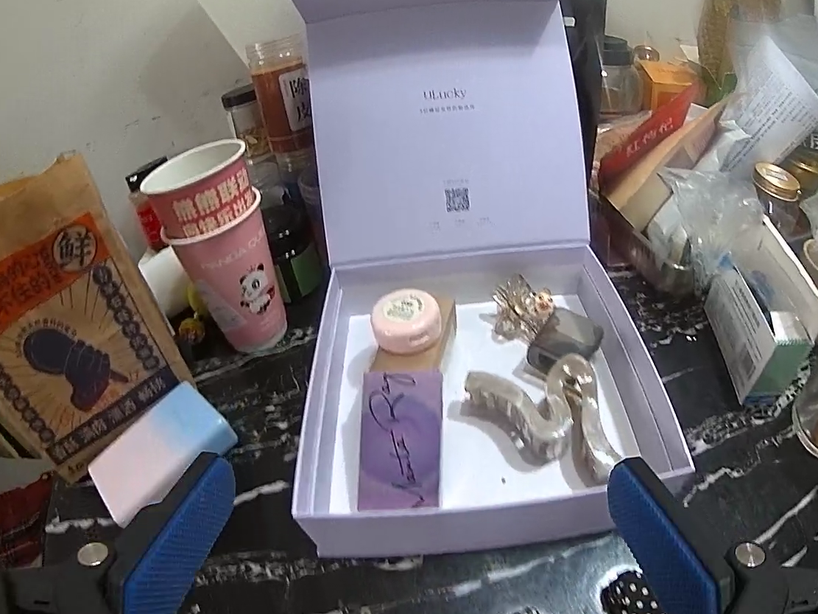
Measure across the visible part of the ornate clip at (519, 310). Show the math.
Real span ≈ 4.6 cm
Opposite edges: (506, 337), (531, 287)
Span in pixels = sqrt((531 - 506)^2 + (337 - 287)^2) = 56 px
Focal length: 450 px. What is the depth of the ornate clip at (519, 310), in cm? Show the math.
Distance = focal length * real span / span in pixels = 450 * 4.6 / 56 = 37.0 cm
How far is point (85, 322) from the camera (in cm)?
26.3
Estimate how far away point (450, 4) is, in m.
0.316
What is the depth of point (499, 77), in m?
0.331
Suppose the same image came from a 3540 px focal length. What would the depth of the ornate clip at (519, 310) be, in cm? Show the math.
Distance = focal length * real span / span in pixels = 3540 * 4.6 / 56 = 290.8 cm
